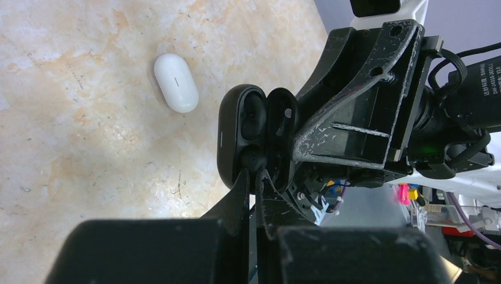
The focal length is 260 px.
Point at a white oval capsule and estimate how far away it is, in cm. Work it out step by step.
Position in the image: (172, 74)
Edges: (164, 54), (188, 111)
Span in the image = √((188 - 164)² + (111 - 54)²) = 62 px
Physical span ≈ 6.6 cm
Distance from the camera = focal length · physical span / span in the image = 260 · 6.6 / 62 = 27.7 cm
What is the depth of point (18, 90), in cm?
20.5
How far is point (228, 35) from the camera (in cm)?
37.0
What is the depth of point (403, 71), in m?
0.17
